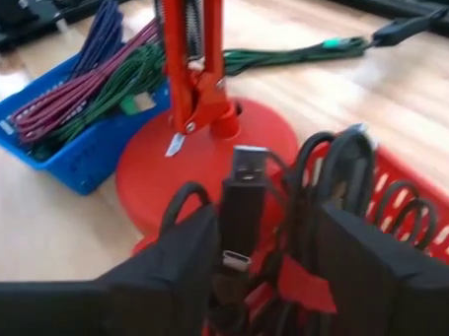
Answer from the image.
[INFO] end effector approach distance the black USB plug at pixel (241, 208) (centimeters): 1.4
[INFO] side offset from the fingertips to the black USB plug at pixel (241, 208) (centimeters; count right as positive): -0.9
